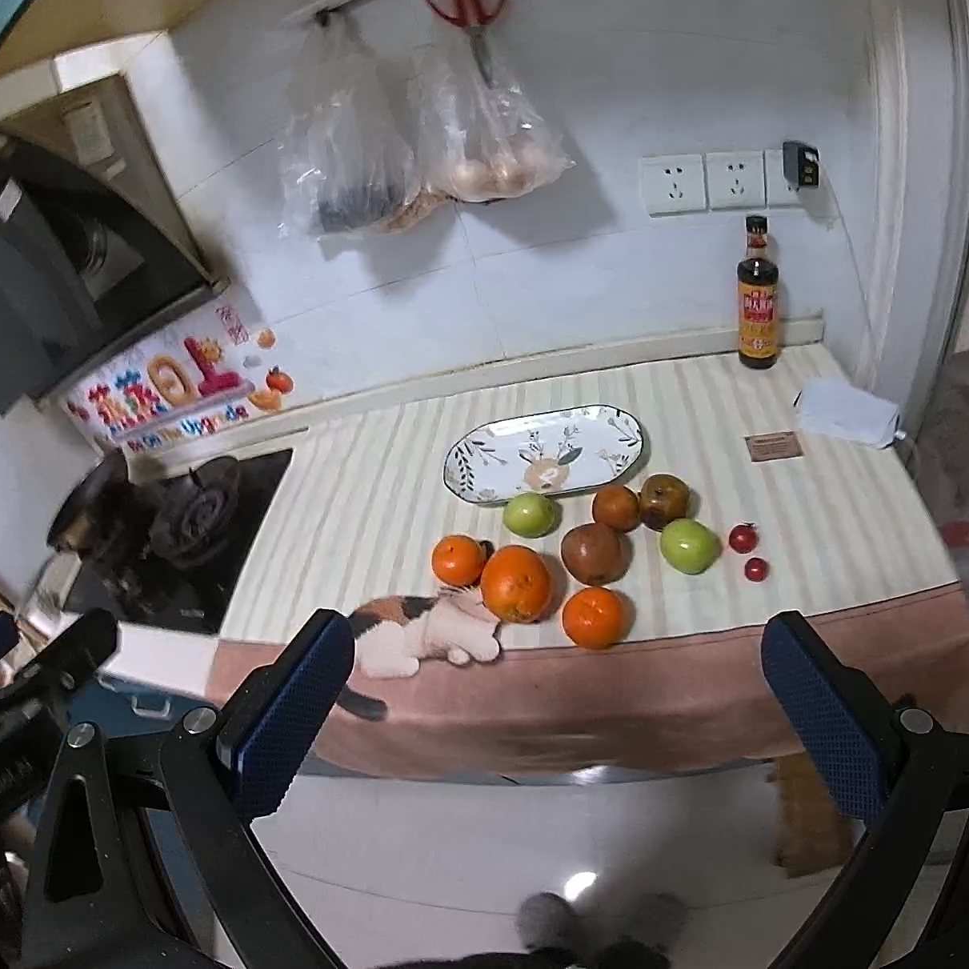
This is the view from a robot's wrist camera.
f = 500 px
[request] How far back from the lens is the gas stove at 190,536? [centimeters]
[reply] Roughly 71.8 centimeters.
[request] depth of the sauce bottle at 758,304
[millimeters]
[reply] Roughly 646 millimeters.
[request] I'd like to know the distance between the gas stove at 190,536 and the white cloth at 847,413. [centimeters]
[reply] Roughly 109.7 centimeters.
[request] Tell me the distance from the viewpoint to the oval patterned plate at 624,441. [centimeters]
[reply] Roughly 66.3 centimeters.
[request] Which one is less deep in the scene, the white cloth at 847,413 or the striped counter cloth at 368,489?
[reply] The white cloth.
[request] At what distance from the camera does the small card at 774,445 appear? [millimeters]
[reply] Roughly 616 millimeters.
